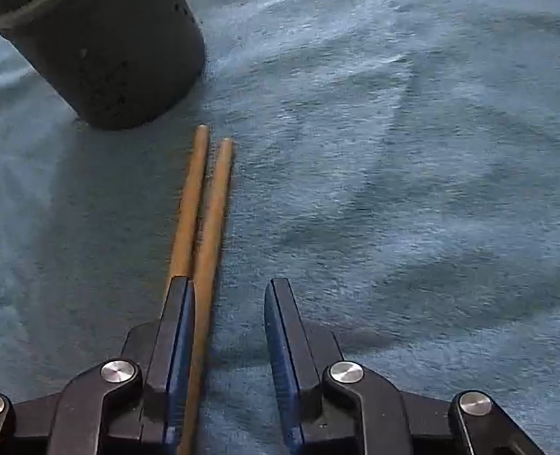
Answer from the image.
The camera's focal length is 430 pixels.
How far is the dark perforated utensil holder at <101, 32> from where the picture was taken? -> Approx. 0.135 m
Estimate the distance from the camera to the blue towel at <441, 116>. -> Approx. 0.148 m
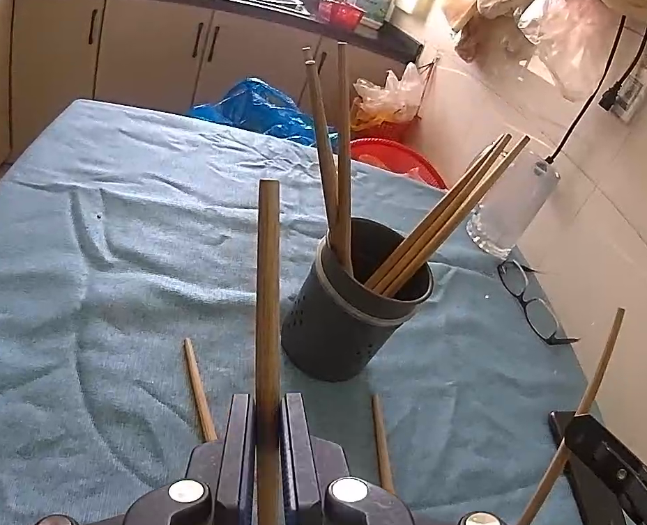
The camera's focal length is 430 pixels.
How far is the dark holder at <345, 326> from where the picture was taken? -> Approx. 0.280 m
Estimate the distance from the camera to pixel <556, 274>. -> Approx. 0.713 m
